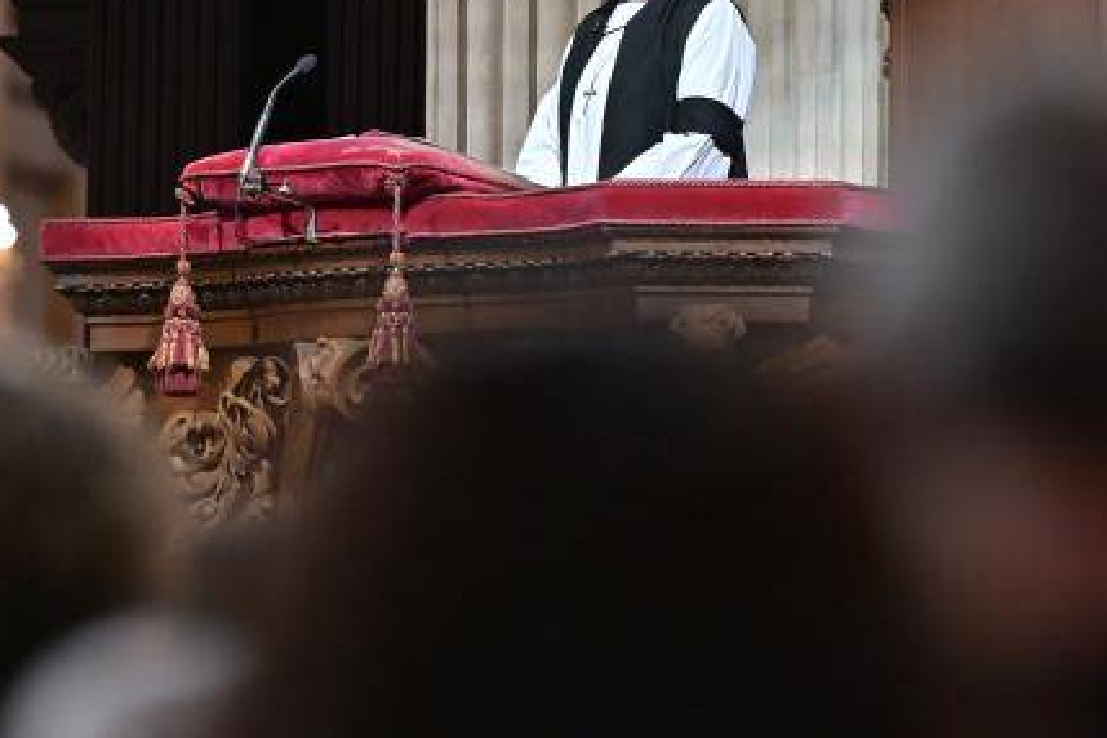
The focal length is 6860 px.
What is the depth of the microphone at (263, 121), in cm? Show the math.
Edges: (303, 54), (241, 195)
Physical size across the line of sight ~ 25.8 cm
Size in pixels = sqrt((303 - 241)**2 + (195 - 54)**2) = 154 px
Depth = focal length * physical size / size in pixels = 6860 * 25.8 / 154 = 1149.3 cm
